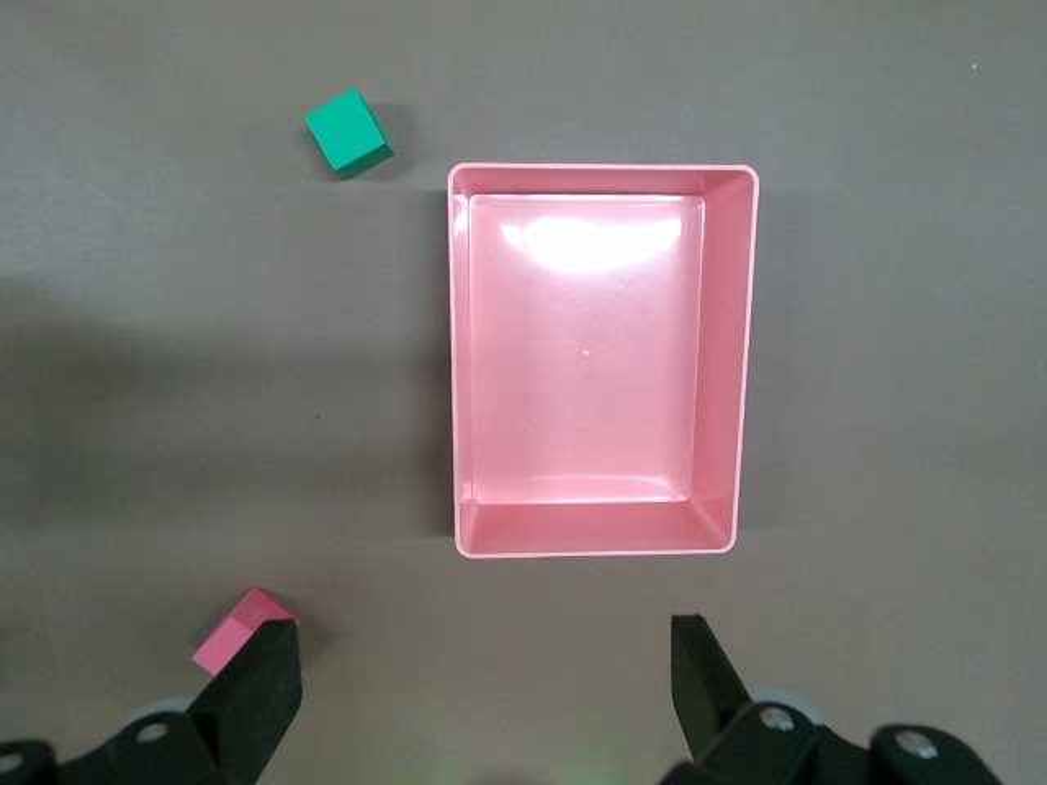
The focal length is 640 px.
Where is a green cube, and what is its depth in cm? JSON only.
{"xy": [347, 131], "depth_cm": 51.7}
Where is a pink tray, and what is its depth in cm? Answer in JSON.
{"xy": [601, 278], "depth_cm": 59.5}
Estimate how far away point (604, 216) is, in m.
0.58
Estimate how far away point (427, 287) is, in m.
0.59
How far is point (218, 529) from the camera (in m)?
0.63
